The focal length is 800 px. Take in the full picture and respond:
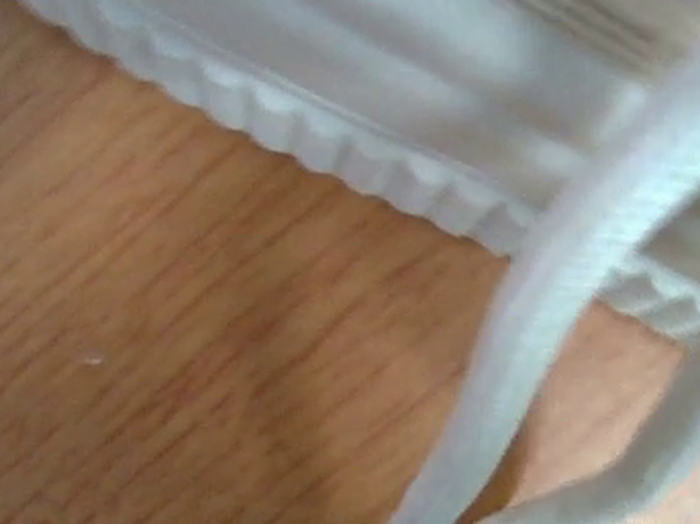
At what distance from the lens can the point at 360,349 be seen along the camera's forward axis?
3.66 inches

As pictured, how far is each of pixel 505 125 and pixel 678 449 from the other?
0.142 ft

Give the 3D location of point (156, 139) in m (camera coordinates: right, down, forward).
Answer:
(-0.022, -0.014, 0.092)

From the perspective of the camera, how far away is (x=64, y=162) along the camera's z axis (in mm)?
92

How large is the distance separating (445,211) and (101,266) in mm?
40

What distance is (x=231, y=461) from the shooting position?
9.3cm

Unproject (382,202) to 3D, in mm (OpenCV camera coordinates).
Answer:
(4, -7, 93)

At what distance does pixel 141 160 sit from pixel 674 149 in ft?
0.189

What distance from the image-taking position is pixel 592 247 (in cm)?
8.5

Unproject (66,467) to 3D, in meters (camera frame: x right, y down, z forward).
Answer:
(-0.033, 0.024, 0.092)

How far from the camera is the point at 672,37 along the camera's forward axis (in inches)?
3.55

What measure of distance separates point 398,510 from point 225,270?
0.114 feet

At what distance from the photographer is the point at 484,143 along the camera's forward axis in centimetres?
9.0

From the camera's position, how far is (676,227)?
0.091 meters

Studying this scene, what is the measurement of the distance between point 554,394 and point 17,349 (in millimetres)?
63

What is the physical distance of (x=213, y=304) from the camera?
0.303 ft

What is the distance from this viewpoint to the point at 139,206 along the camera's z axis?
3.62 inches
